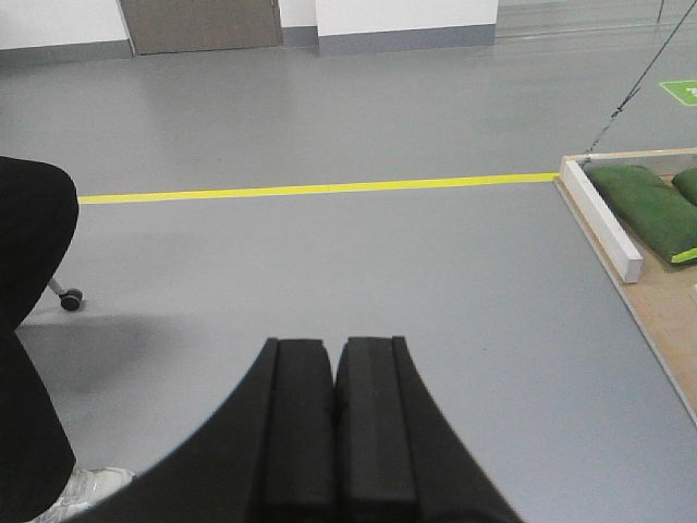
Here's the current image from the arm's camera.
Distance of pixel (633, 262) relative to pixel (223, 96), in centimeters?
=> Approximately 202 centimeters
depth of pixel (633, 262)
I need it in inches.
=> Approximately 51 inches
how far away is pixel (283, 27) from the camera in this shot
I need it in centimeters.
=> Approximately 316 centimeters
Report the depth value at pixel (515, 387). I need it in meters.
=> Approximately 1.13 meters
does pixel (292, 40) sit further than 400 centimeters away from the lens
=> No
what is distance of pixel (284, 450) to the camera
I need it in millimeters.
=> Approximately 100 millimeters
